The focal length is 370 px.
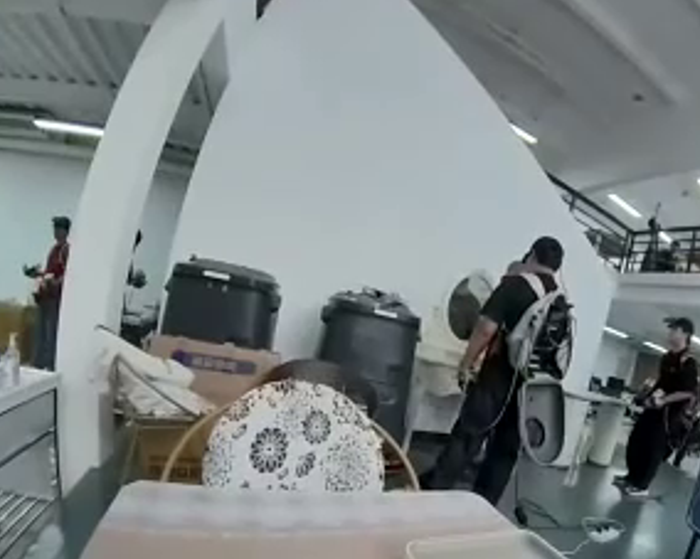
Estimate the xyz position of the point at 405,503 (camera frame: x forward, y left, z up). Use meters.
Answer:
(0.542, -0.070, -0.364)

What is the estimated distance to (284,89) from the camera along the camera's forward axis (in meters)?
2.743

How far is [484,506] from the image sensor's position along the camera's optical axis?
0.553 meters

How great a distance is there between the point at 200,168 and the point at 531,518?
120.05 inches

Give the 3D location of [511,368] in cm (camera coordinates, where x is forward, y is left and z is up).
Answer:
(159.3, -73.5, -39.4)

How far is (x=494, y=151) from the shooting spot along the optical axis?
3041 millimetres

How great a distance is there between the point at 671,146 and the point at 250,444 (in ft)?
23.273

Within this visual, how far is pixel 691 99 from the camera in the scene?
4.422m

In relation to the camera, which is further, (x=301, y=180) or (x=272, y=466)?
(x=301, y=180)

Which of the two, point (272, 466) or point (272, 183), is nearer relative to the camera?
point (272, 466)

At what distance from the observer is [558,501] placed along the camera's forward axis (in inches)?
78.10

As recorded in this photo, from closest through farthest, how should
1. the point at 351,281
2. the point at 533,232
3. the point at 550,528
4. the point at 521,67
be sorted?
1. the point at 550,528
2. the point at 351,281
3. the point at 533,232
4. the point at 521,67

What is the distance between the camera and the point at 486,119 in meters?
3.042

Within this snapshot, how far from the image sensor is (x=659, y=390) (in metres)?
2.155

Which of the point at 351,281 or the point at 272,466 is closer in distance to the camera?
the point at 272,466

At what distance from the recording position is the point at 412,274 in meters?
2.860

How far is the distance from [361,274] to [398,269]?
0.277 metres

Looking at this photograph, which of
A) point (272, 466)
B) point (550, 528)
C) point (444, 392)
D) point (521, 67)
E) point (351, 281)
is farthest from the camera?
point (521, 67)

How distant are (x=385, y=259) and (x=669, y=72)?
5668 mm

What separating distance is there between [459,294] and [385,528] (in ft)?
8.564

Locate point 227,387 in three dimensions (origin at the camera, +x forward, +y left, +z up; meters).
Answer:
(1.727, 0.569, -0.458)

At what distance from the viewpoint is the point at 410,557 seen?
1.163ft

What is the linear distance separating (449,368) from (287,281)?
4.132 ft
